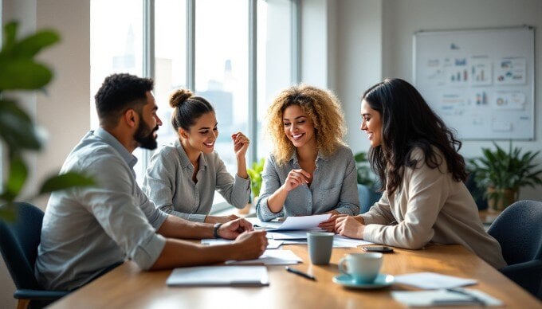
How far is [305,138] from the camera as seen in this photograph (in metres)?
3.12

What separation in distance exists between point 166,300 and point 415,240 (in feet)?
3.12

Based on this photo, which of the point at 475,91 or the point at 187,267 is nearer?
the point at 187,267

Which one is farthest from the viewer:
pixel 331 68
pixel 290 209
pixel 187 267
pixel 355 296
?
pixel 331 68

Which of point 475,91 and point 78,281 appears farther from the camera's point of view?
point 475,91

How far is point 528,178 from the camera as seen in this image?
19.1ft

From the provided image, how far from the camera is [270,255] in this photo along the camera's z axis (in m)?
2.03

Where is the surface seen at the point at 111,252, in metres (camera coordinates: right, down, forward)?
(-0.50, 0.31, 2.08)

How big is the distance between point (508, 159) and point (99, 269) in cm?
441

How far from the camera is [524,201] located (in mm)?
2477

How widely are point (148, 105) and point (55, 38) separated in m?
1.32

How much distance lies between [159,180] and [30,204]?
67 cm

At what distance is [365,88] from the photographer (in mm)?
6020

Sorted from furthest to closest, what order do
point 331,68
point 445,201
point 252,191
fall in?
point 331,68 > point 252,191 > point 445,201

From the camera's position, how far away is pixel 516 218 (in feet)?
7.98

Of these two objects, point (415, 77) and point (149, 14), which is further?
point (415, 77)

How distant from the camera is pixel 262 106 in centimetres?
544

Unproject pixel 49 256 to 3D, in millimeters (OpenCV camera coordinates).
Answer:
(-694, 318, 2051)

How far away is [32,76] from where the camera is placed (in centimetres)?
83

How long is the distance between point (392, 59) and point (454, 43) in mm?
588

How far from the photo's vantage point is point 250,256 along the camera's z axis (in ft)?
6.31

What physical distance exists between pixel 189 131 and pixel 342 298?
1567mm

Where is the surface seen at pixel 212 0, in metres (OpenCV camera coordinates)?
(-0.40, -1.05, 4.45)
